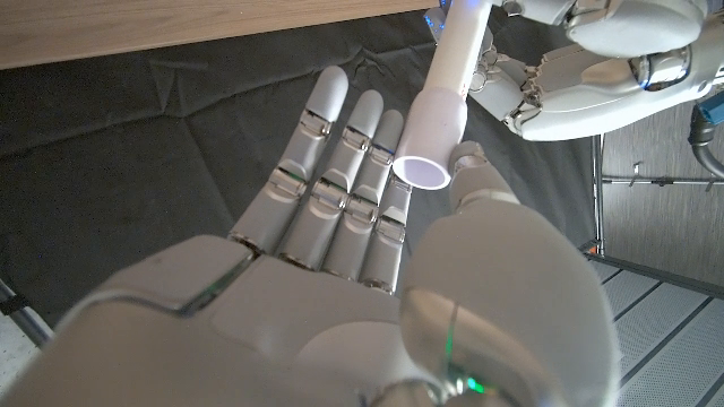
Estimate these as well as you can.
Query: Which has the larger distance to the camera, the spot at pixel column 653, row 380 or the spot at pixel column 621, row 250?
Result: the spot at pixel column 621, row 250
Query: Which has the larger distance to the camera, the spot at pixel column 527, row 179 or the spot at pixel column 257, row 144?
Result: the spot at pixel column 527, row 179
Query: Which has the larger distance to the camera, the spot at pixel column 576, row 145 or the spot at pixel column 131, row 227?
Result: the spot at pixel column 576, row 145
Query: Tell me the distance from the viewpoint to the spot at pixel column 143, row 20.
Result: 0.360 m
Query: Next, the distance between the spot at pixel column 257, row 144 and the spot at pixel column 143, row 20.
Result: 0.226 m
Query: what's the real distance the spot at pixel column 621, row 250 to the spot at pixel column 576, row 145
Result: 1.381 m
